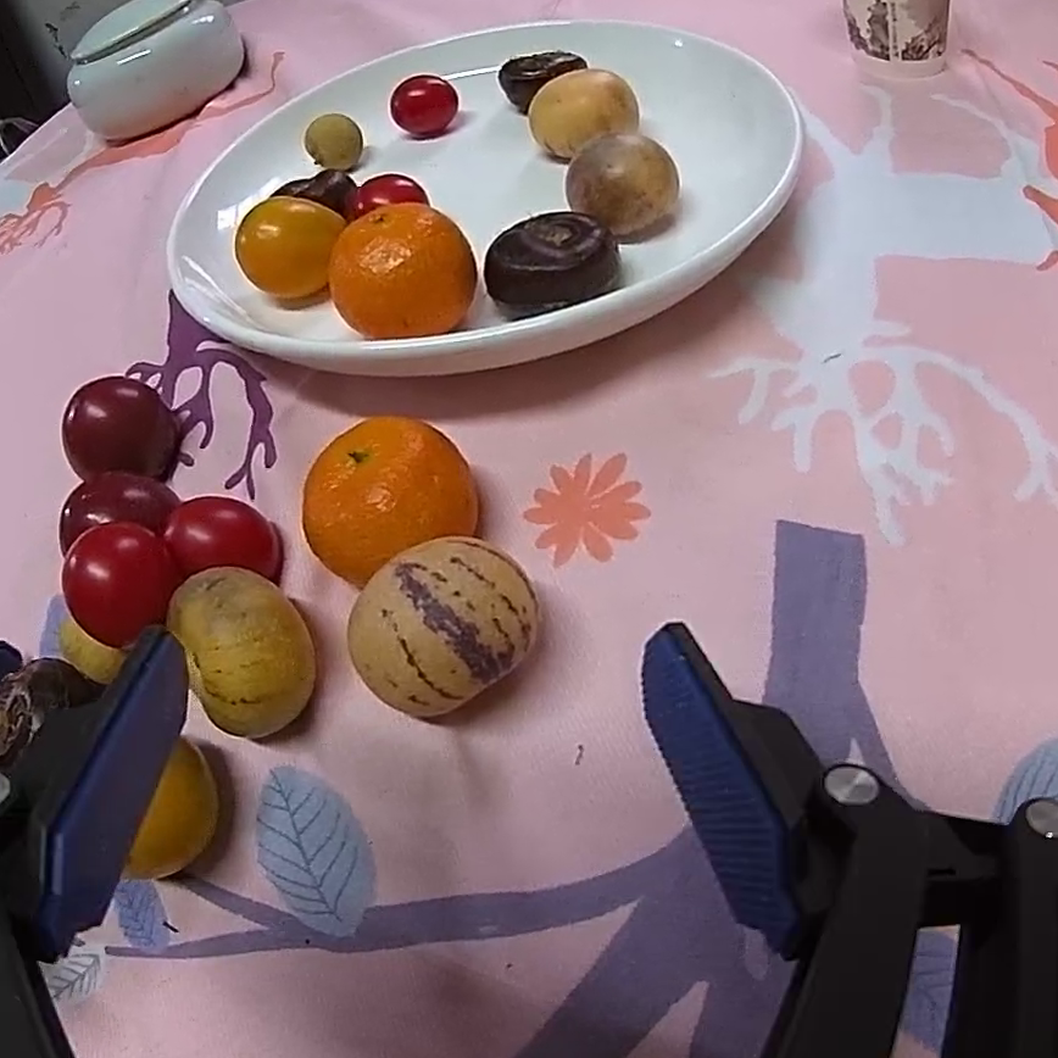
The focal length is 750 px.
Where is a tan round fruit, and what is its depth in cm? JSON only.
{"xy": [445, 617], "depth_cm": 14.3}
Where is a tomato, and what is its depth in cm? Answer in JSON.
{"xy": [121, 579], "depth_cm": 17.0}
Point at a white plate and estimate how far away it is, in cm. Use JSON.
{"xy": [723, 116], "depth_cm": 27.1}
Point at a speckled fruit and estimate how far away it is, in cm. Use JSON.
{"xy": [622, 177], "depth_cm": 23.0}
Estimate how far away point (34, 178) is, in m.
0.506
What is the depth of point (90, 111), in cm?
47.5
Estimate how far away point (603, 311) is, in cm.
18.7
